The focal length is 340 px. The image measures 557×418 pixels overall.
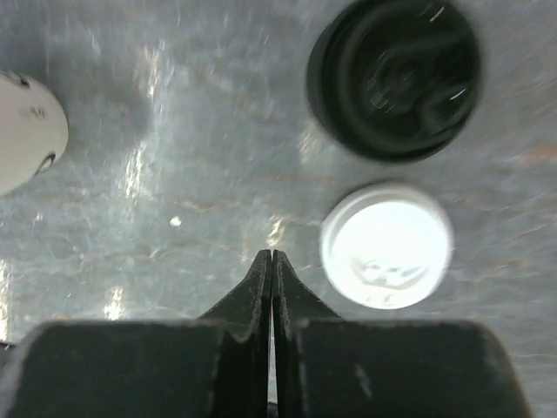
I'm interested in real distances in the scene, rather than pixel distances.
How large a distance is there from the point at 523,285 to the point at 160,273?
0.943 feet

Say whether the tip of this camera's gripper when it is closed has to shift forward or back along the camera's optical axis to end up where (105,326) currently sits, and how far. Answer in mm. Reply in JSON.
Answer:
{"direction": "back", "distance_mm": 115}

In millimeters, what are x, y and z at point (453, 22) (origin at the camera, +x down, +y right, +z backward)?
(-86, 81, -155)

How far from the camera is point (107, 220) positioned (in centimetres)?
24.4

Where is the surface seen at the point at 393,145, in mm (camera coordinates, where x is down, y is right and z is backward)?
(-33, 60, -176)

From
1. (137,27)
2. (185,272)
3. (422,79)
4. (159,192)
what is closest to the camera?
(422,79)

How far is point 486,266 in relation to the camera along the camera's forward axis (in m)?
0.26

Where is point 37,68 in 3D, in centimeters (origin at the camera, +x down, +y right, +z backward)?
(-8.7, -14.8, -20.8)

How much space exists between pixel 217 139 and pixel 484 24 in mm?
179

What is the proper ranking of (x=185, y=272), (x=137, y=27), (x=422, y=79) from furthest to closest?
1. (x=185, y=272)
2. (x=137, y=27)
3. (x=422, y=79)

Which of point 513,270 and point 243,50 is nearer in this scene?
point 243,50

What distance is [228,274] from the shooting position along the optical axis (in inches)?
10.31

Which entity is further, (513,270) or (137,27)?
(513,270)

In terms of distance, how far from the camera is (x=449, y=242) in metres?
0.26

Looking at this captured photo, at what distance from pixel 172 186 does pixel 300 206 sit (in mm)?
91

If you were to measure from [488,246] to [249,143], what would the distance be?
19.6 cm

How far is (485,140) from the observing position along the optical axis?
0.23 meters

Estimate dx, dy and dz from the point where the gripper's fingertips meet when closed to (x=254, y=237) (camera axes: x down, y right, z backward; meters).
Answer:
(-0.001, -0.015, -0.102)

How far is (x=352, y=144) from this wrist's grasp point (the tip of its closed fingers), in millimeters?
77

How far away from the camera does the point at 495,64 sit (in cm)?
21.2

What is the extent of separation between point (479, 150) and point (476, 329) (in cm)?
23.6

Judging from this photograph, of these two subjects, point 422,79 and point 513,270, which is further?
point 513,270

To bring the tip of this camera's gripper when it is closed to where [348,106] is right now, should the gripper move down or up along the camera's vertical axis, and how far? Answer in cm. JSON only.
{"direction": "up", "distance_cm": 7.2}

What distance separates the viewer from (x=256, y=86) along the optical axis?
214 millimetres

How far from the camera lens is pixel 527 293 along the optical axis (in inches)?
10.74

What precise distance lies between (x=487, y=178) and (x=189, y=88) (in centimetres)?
21.3

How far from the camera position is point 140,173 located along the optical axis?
23.3 centimetres
